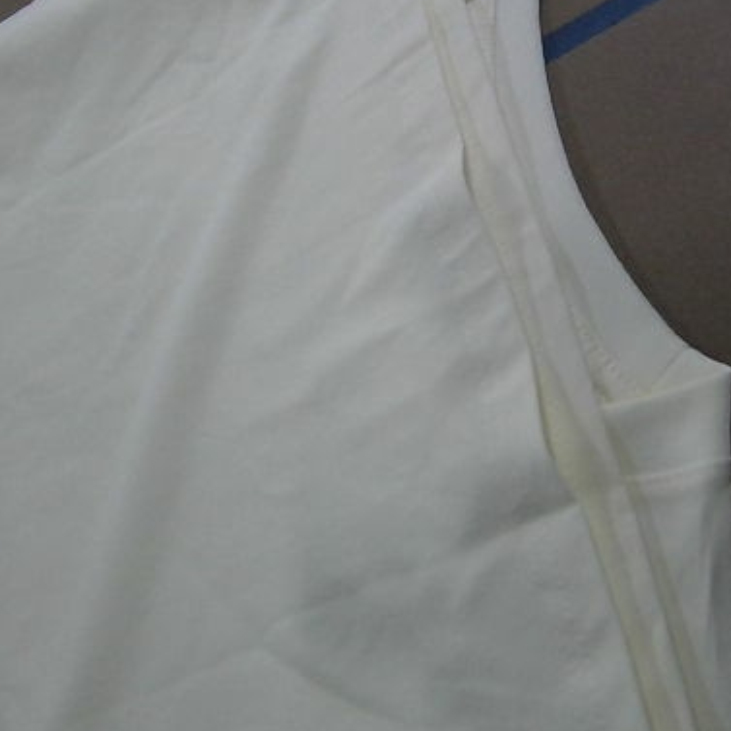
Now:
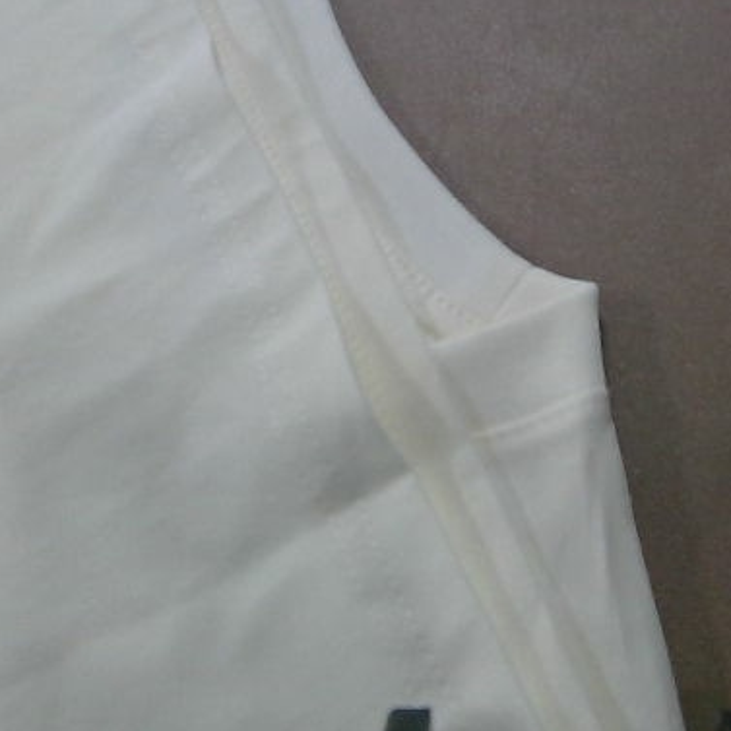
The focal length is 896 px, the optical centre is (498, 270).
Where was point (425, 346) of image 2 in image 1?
[598, 406]
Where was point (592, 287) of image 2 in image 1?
[729, 372]
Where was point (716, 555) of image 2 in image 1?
out of view
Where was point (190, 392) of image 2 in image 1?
[439, 420]
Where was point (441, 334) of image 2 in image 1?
[611, 397]
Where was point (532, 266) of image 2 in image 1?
[687, 347]
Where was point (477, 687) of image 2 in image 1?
[611, 665]
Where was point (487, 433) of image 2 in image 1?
[636, 480]
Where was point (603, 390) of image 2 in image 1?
[727, 459]
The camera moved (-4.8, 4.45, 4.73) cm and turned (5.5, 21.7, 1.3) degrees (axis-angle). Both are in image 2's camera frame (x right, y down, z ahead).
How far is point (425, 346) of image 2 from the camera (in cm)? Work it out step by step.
Match in image 1: (598, 406)
Lens distortion: small
With the camera's turn undone = (598, 406) rotated by (-5.5, -21.7, -1.3) degrees = (255, 504)
Disparity in x = 255 - 425 = -170 px
Pixels from centre = 255 - 498 = -243 px
Depth = (focal length * move right - pixels from centre * move ahead) / disparity = (896 * (-4.8) - (-243) * 4.73) / (-170) = (-4300.8 - (-1149.39)) / (-170) = -3151.41 / (-170) = 18.5 cm
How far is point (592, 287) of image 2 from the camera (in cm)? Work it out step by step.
Match in image 1: (729, 372)
Lens distortion: small
With the camera's turn undone = (729, 372) rotated by (-5.5, -21.7, -1.3) degrees = (388, 456)
Disparity in x = 388 - 592 = -204 px
Pixels from centre = 388 - 498 = -110 px
Depth = (focal length * move right - pixels from centre * move ahead) / disparity = (896 * (-4.8) - (-110) * 4.73) / (-204) = (-4300.8 - (-520.3)) / (-204) = -3780.5 / (-204) = 18.5 cm
